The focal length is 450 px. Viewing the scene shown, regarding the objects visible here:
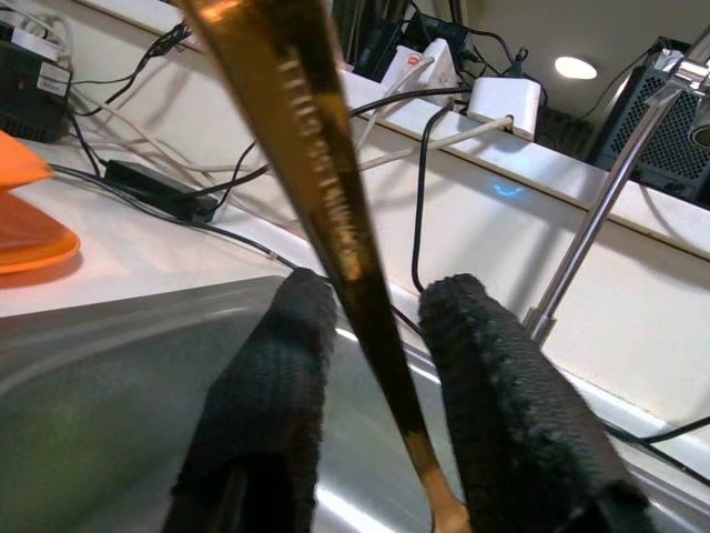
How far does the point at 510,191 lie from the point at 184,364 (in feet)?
1.168

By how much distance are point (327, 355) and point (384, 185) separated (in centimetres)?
44.9

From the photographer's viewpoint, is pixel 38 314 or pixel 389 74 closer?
pixel 38 314

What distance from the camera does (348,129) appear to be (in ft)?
0.189

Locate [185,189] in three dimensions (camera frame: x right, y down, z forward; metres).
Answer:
(-0.210, -0.090, 0.556)

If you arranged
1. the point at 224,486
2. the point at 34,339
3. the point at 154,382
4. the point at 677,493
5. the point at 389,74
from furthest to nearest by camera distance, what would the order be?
the point at 389,74 > the point at 677,493 > the point at 154,382 > the point at 34,339 > the point at 224,486

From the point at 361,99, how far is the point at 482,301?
0.436 m

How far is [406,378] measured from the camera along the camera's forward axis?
90 millimetres

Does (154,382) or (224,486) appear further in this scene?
(154,382)

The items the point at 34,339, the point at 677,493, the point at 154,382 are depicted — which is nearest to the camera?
the point at 34,339

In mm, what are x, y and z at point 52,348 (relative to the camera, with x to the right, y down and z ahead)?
(-149, 43, 218)

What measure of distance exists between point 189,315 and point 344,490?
0.228 m

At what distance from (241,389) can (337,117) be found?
0.135 feet

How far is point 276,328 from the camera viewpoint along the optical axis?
0.080m

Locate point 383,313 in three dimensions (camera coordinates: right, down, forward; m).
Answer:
(0.005, 0.009, 0.076)

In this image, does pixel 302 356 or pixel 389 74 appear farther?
pixel 389 74

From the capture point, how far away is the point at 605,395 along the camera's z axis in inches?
17.75

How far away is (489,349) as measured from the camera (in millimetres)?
72

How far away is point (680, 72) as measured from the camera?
0.473 m

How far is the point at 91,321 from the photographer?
252mm

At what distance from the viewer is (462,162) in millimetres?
480

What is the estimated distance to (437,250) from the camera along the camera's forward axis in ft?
1.633
